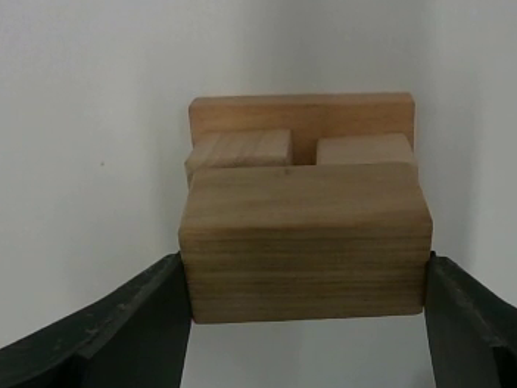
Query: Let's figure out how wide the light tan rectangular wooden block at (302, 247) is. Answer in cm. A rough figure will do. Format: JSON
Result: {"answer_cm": 4}
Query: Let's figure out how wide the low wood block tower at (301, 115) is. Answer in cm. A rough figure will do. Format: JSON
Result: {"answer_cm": 6}
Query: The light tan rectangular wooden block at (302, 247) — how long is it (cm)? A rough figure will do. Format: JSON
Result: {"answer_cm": 6}
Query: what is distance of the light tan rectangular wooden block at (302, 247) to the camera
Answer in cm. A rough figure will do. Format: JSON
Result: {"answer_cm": 14}
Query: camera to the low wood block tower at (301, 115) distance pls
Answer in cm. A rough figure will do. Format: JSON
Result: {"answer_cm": 19}
